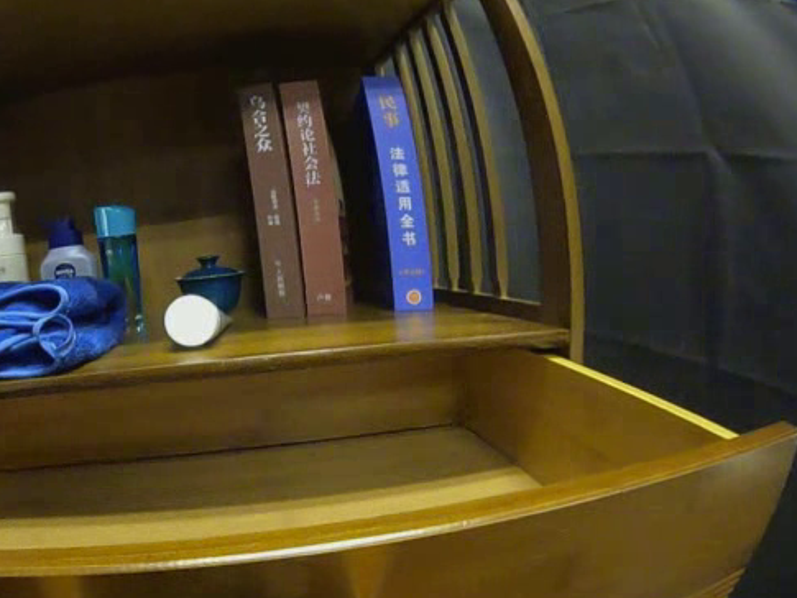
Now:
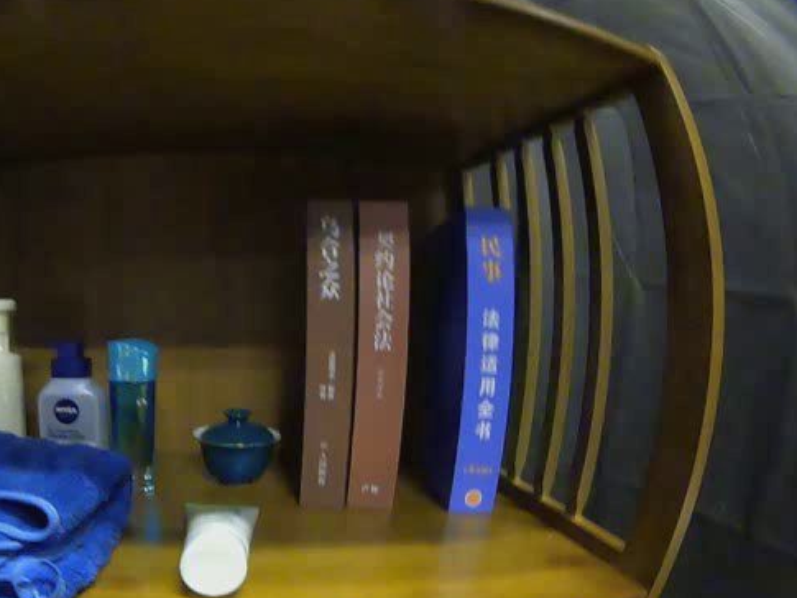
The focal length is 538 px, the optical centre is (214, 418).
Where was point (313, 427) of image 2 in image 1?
[267, 250]
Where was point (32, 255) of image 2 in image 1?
[21, 168]
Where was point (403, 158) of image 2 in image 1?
[324, 61]
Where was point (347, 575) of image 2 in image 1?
[303, 336]
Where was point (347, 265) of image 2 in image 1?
[275, 128]
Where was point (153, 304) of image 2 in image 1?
[128, 192]
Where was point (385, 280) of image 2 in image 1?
[307, 134]
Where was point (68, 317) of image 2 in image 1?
[58, 214]
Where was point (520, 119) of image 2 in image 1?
[403, 16]
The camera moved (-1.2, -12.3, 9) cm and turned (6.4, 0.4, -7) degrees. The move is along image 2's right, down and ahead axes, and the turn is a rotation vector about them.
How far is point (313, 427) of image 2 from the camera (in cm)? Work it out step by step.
Match in image 1: (267, 250)
Lens distortion: too large to triangulate
Estimated depth ~ 40.9 cm
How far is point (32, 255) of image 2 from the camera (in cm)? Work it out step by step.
Match in image 1: (21, 168)
Lens distortion: too large to triangulate
Estimated depth ~ 53.8 cm
